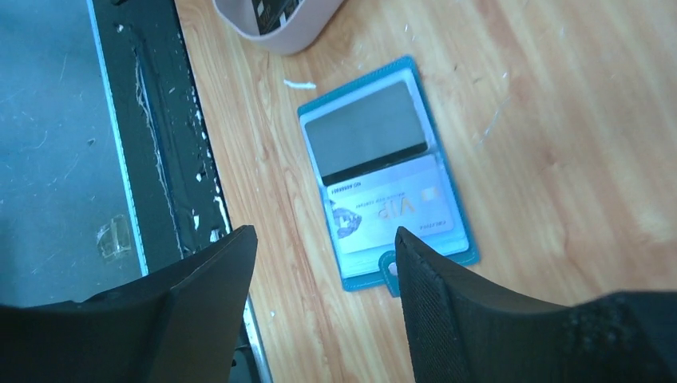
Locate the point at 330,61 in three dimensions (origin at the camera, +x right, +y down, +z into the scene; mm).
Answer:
(-4, -109, 291)

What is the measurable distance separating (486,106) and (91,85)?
1.498 ft

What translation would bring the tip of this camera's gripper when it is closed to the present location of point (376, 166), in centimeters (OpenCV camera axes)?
(3.6, -3.7, 10.6)

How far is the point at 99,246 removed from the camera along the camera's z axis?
1.317ft

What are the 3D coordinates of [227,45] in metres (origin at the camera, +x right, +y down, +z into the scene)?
(-0.107, -0.144, 0.340)

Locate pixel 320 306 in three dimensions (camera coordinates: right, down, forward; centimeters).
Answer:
(-1.2, 9.6, 28.2)

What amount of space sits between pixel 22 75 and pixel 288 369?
1.846 feet

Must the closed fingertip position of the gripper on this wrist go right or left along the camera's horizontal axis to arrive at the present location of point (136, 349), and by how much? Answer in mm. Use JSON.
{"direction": "left", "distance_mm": 31}

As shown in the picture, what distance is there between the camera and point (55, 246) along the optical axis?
1.439ft

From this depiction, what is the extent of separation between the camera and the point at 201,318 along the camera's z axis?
9.2 cm

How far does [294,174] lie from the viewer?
0.981 feet

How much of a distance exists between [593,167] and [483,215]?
0.07 metres

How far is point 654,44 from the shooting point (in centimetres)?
20.1

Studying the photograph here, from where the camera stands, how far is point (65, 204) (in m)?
0.43

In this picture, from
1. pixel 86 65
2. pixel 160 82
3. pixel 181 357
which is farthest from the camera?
pixel 86 65

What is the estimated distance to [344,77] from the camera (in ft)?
0.93

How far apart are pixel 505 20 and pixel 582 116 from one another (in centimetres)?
8.3

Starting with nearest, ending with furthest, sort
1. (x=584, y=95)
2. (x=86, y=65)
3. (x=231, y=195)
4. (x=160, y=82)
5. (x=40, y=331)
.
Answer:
1. (x=40, y=331)
2. (x=584, y=95)
3. (x=231, y=195)
4. (x=160, y=82)
5. (x=86, y=65)

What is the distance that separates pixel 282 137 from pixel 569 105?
0.22m

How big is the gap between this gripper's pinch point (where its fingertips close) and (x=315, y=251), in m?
0.14

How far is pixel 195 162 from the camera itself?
349 mm

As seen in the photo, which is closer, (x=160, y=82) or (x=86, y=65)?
(x=160, y=82)

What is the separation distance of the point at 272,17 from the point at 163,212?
22.4cm

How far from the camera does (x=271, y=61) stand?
317 mm

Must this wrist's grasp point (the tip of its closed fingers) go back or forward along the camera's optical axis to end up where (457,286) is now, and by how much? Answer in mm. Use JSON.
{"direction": "back", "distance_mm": 67}

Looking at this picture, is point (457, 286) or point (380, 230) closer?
point (457, 286)

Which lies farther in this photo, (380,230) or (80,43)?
(80,43)
